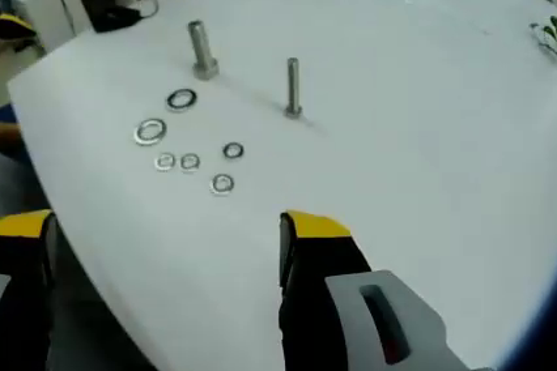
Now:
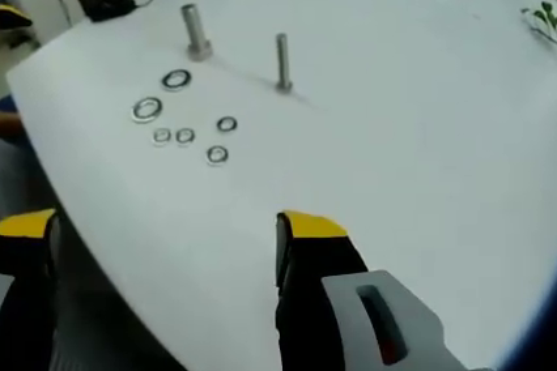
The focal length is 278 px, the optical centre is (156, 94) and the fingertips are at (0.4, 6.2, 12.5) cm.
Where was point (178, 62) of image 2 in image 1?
[183, 80]
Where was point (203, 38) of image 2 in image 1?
[209, 56]
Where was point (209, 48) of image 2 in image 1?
[216, 67]
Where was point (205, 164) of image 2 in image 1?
[210, 192]
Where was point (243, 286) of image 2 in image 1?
[246, 298]
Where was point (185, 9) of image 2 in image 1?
[191, 26]
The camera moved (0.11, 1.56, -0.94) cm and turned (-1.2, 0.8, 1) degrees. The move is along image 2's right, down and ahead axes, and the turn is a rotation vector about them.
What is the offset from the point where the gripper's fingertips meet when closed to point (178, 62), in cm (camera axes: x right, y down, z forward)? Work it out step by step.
In image 1: (183, 80)
Lens distortion: small
With the camera's turn undone = (183, 80) rotated by (1.2, -0.8, -1) degrees = (179, 74)
Disparity in y = 74 - 62 = 12 px
Pixels from centre = 74 - 94 = -20 px
Depth = (focal length × move down - pixels from centre × move ahead) / disparity = (278 × 1.56 - (-20) × (-0.94)) / 12 = (433.68 - 18.8) / 12 = 414.88 / 12 = 34.6 cm
Right of the camera = (x - centre x) × depth / focal length = (178 - 156) × 34.6 / 278 = 2.7 cm
Down from the camera = (y - centre y) × depth / focal length = (62 - 94) × 34.6 / 278 = -4.0 cm
From the fingertips = (right, down, depth) - fingertips = (2.7, -4.0, 34.6) - (0.4, 6.2, 12.5) = (2.3, -10.2, 22.1) cm
Is that point where the fingertips would close? no
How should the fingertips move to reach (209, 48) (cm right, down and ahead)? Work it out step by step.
In image 1: (216, 67)
Lens distortion: small
With the camera's turn undone = (216, 67) rotated by (1.2, -0.8, -1) degrees = (212, 60)
Disparity in y = 60 - 48 = 12 px
Pixels from centre = 60 - 94 = -34 px
Depth = (focal length × move down - pixels from centre × move ahead) / disparity = (278 × 1.56 - (-34) × (-0.94)) / 12 = (433.68 - 31.96) / 12 = 401.72 / 12 = 33.5 cm
Right of the camera ≈ 6.6 cm
Down from the camera ≈ -5.6 cm
From the fingertips = (right, down, depth) - fingertips = (6.6, -5.6, 33.5) - (0.4, 6.2, 12.5) = (6.2, -11.8, 21.0) cm
Is that point where the fingertips would close? no
